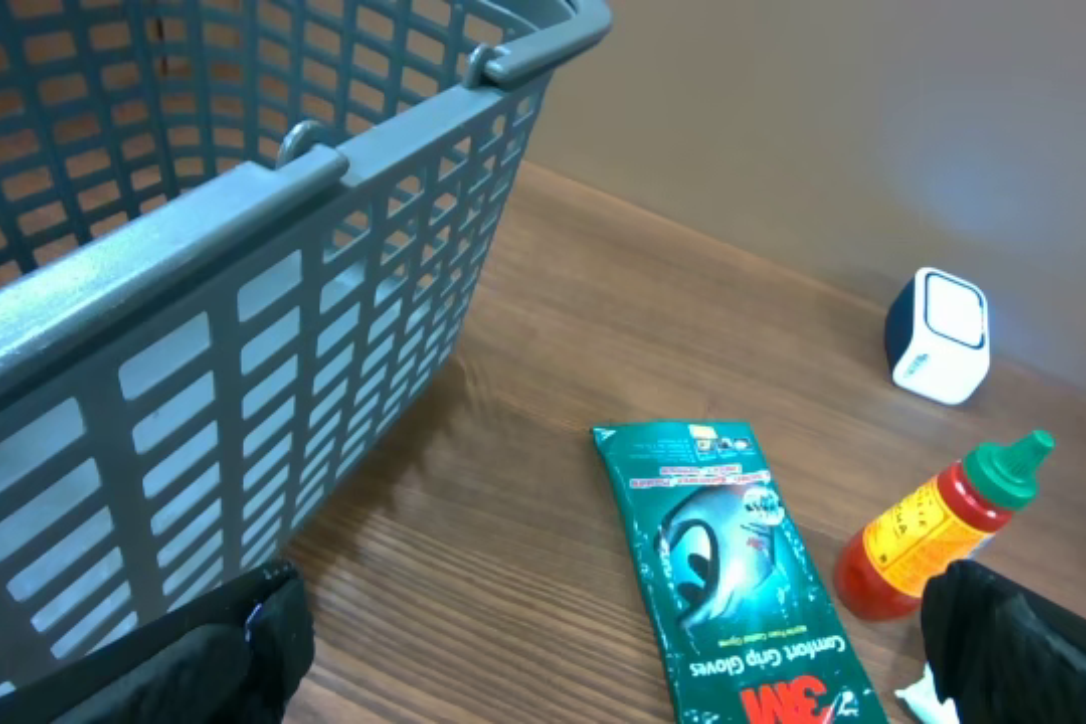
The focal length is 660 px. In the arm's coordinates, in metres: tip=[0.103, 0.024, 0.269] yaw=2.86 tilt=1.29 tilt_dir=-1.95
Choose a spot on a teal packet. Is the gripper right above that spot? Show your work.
Teal packet: at (753, 642)
Where the gripper would land: below the picture
Gap right in the picture: about 0.173 m
Gap up in the picture: about 0.130 m
Picture right, in the arm's axes = (cos(yaw), sin(yaw)) = (cos(2.86), sin(2.86)) = (-0.961, 0.278)
Picture up, in the arm's axes = (-sin(yaw), cos(yaw)) = (-0.278, -0.961)
Move = gap right * picture right + gap up * picture up = 0.173 * (-0.961, 0.278) + 0.130 * (-0.278, -0.961) = (-0.202, -0.077) m
Goal = tip + move = (0.103, 0.024) + (-0.202, -0.077) = (-0.099, -0.053) m
Distance to move = sqrt((-0.202)^2 + (-0.077)^2) = 0.216 m
Lined up (within 0.02 m)? 0.216 >= 0.02, so no
